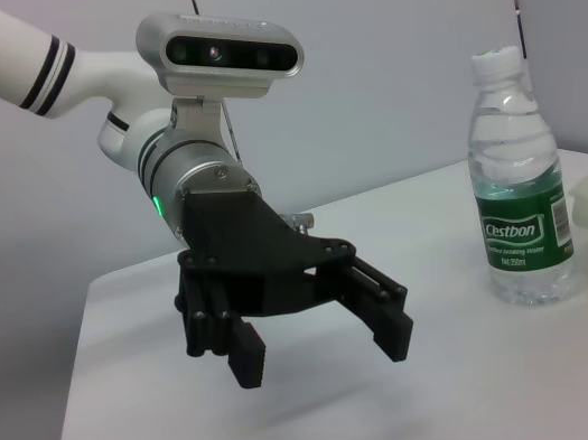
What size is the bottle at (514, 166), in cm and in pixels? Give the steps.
Physical size ~ 17.6 cm
Endpoints: (491, 52), (542, 303)
Size in the image = sqrt((542 - 491)**2 + (303 - 52)**2) = 256 px
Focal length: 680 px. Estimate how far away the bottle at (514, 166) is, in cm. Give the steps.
Distance from the camera = focal length * physical size / size in the image = 680 * 17.6 / 256 = 46.8 cm
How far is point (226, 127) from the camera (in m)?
0.850
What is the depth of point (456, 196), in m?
0.778
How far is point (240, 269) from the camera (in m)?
0.304
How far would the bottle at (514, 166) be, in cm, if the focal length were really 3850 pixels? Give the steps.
Distance from the camera = focal length * physical size / size in the image = 3850 * 17.6 / 256 = 264.7 cm
